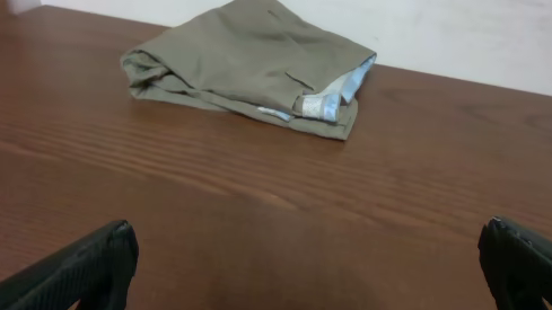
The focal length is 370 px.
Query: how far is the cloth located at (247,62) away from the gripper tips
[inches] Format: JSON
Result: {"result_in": 15.8}
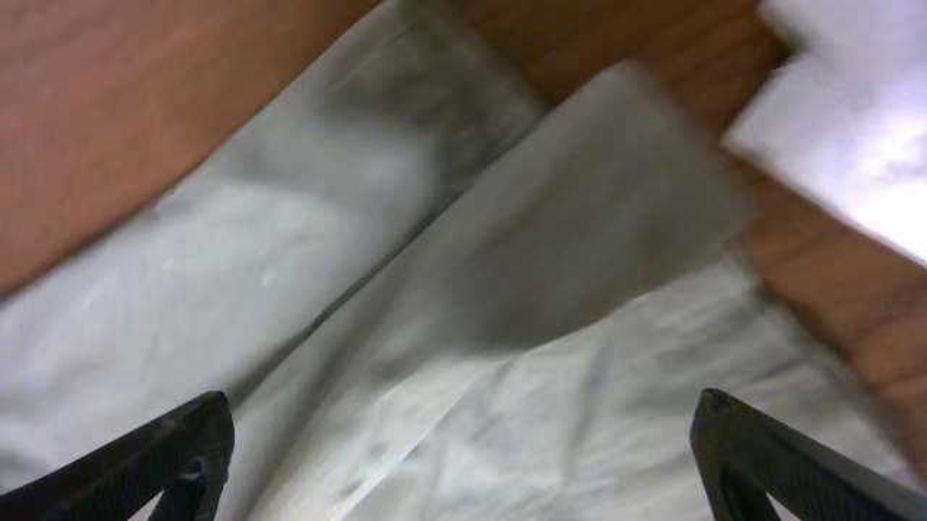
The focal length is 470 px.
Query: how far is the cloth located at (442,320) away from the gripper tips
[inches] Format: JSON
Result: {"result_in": 2.3}
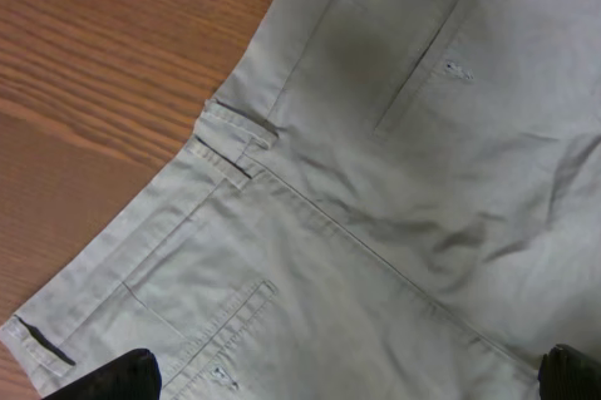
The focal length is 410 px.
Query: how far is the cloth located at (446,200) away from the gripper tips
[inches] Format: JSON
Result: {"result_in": 9.0}
